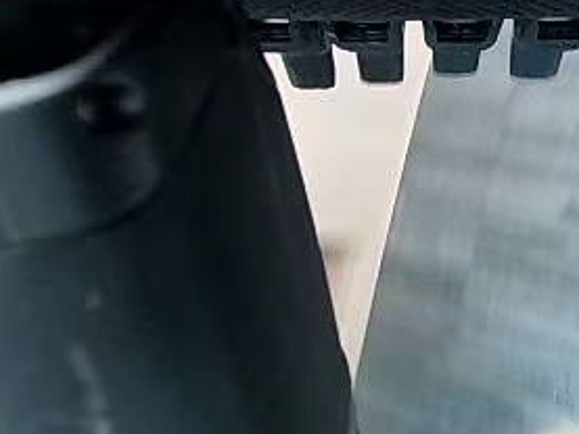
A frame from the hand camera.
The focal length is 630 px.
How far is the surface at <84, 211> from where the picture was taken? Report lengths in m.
0.053 meters
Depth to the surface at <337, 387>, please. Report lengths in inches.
3.2 inches
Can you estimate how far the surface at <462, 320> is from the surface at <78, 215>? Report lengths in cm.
70.4 centimeters
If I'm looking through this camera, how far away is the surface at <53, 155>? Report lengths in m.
0.050 meters
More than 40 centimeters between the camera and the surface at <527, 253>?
yes
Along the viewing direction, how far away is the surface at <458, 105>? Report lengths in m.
0.745 meters
